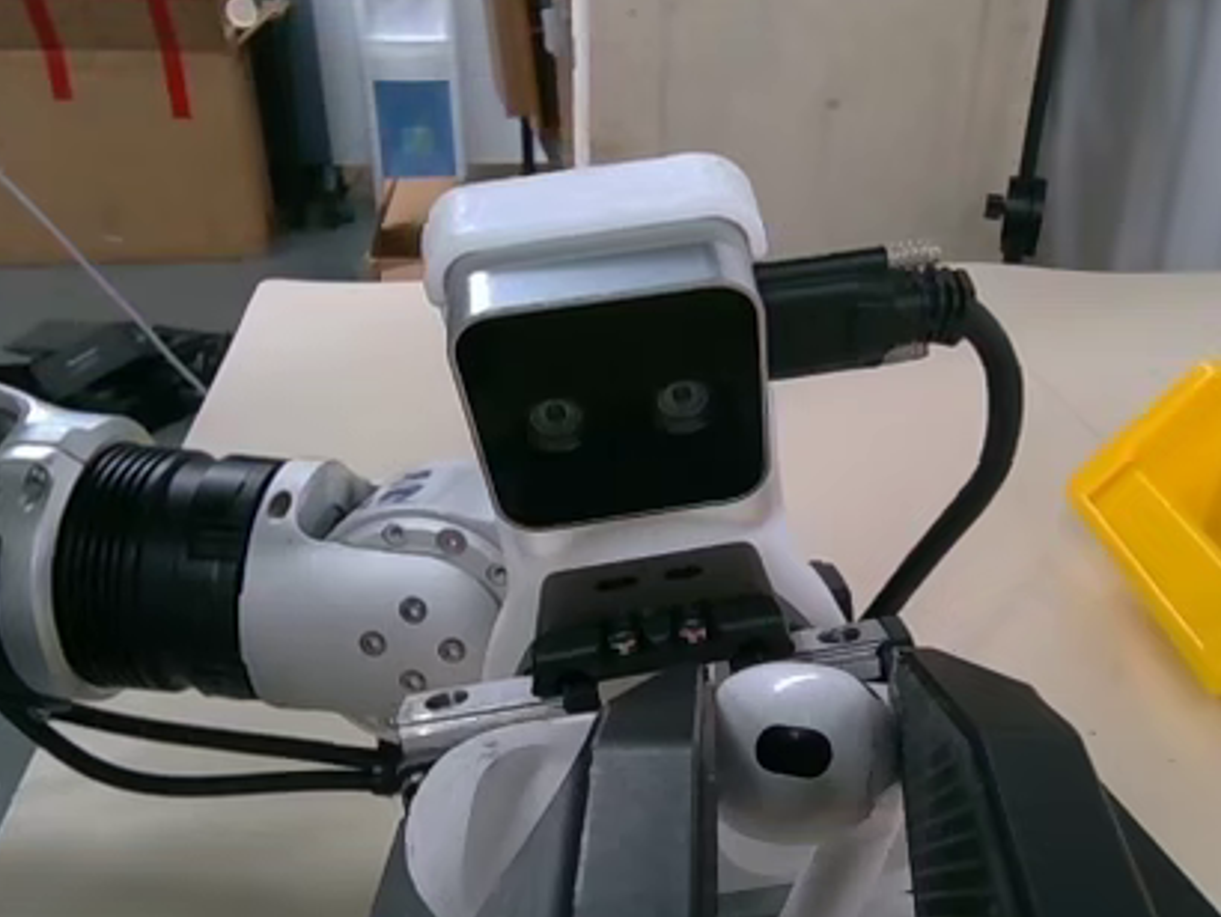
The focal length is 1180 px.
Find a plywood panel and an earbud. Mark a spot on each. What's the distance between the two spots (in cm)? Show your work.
Plywood panel: at (793, 55), depth ≈ 97.2 cm
Earbud: at (805, 754), depth ≈ 10.0 cm
Difference across the image ≈ 47.0 cm
Depth difference = 97.2 − 10.0 = 87.2 cm
Straight-line distance = √(difference across the image² + depth difference²) = √(47.0² + 87.2²) = 99.1 cm
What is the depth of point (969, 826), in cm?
7.4
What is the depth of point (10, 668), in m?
0.255
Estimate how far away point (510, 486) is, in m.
0.162
